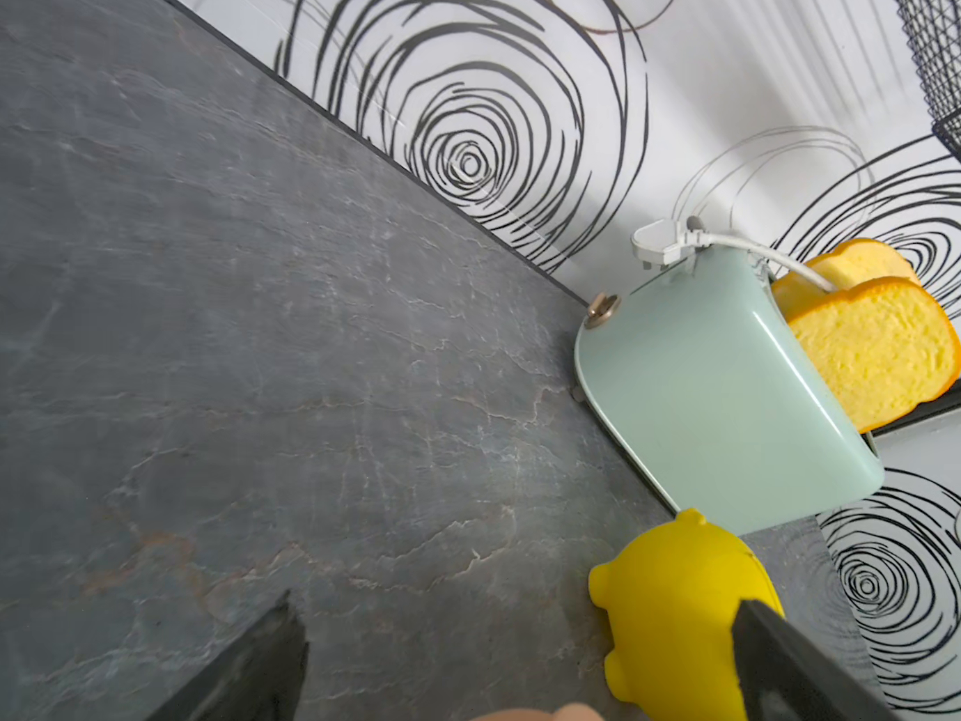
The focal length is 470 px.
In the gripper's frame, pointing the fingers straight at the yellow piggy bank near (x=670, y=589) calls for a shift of 90 mm right and 150 mm down.
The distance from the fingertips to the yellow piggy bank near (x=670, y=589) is 214 mm.
